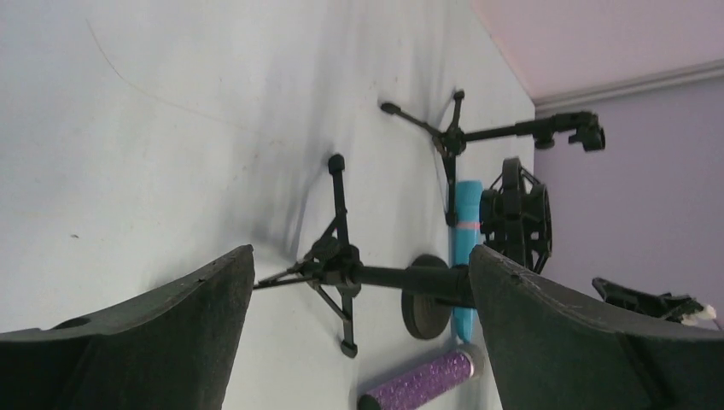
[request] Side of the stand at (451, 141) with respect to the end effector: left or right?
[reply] right
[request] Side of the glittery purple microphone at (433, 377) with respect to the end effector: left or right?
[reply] right
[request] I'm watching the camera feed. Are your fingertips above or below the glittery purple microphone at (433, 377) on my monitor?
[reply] above
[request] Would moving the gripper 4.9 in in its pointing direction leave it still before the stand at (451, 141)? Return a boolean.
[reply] true
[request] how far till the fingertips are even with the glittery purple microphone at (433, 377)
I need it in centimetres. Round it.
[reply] around 4 cm
